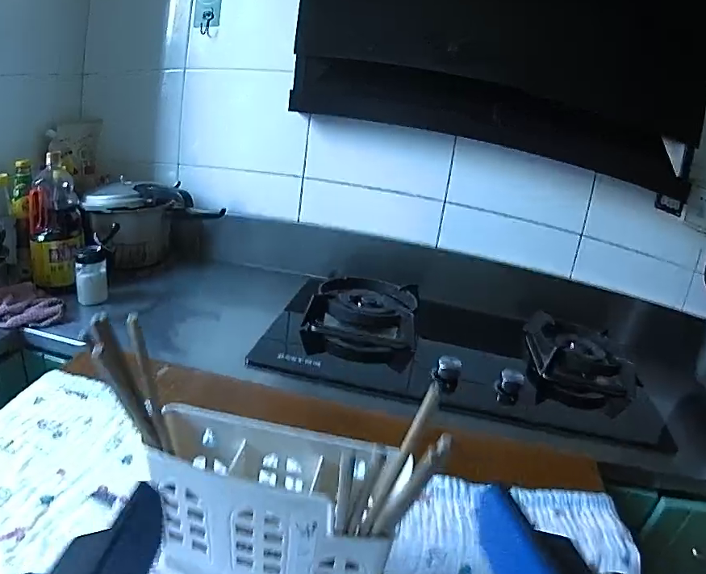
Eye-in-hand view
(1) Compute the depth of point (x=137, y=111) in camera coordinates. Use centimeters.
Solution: Approx. 114.8 cm
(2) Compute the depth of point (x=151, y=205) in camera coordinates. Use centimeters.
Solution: Approx. 101.9 cm
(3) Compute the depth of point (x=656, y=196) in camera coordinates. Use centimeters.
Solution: Approx. 99.5 cm
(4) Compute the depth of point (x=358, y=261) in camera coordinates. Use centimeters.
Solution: Approx. 115.2 cm
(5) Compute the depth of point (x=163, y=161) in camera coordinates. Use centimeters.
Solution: Approx. 118.1 cm
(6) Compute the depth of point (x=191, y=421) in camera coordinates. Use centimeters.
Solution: Approx. 36.5 cm
